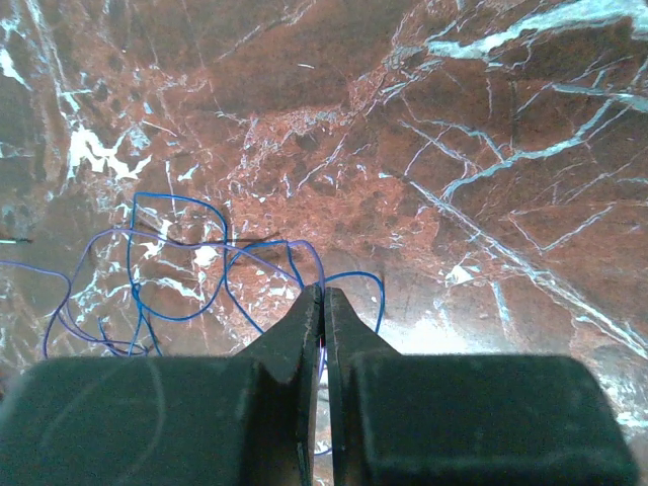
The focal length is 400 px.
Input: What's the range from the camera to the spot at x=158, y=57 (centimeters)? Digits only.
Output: 25.4
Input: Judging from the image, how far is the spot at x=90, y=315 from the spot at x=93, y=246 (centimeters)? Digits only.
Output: 6.9
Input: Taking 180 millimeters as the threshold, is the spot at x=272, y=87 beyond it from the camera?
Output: Yep.
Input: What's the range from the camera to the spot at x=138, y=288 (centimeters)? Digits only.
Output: 31.7
